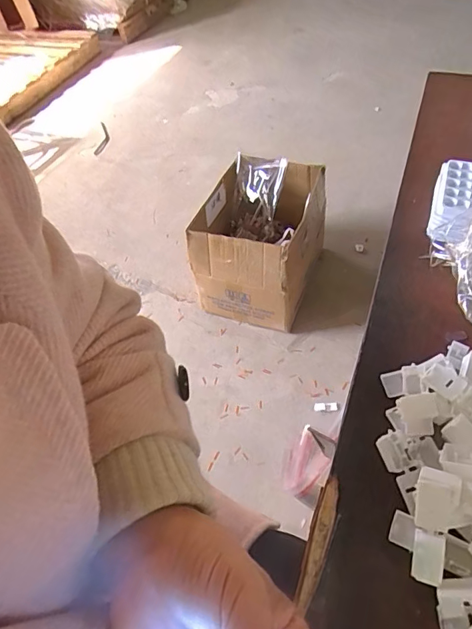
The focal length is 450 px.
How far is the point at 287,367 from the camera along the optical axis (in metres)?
1.219

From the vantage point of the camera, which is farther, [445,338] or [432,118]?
[432,118]

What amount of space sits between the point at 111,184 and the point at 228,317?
2.923 ft

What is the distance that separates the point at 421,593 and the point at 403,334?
0.645 feet

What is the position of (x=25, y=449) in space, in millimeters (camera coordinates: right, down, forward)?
(-94, 60, 210)

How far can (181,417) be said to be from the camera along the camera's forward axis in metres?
0.308

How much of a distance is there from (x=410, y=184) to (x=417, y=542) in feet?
1.281

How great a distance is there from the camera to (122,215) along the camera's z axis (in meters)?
1.701

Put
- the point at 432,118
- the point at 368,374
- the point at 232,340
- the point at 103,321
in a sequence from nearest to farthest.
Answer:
the point at 103,321 → the point at 368,374 → the point at 432,118 → the point at 232,340

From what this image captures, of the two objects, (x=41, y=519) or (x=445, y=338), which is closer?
(x=41, y=519)

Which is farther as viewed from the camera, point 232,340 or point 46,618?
point 232,340

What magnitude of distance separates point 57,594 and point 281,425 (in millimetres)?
946

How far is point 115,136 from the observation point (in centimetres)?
203.1

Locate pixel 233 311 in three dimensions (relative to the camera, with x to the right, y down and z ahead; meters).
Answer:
(-0.005, -0.010, 1.279)

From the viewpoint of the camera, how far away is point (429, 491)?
281mm

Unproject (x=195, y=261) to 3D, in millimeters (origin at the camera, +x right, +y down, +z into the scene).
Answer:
(-105, -140, 1185)

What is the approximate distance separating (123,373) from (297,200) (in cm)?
110.0

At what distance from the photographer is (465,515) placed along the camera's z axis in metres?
0.274

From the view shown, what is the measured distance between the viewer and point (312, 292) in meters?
1.476

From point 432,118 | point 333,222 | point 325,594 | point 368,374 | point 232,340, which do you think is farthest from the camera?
point 333,222

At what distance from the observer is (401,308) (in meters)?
0.411

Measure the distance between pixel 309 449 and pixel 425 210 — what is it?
420mm

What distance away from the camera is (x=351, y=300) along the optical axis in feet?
4.619
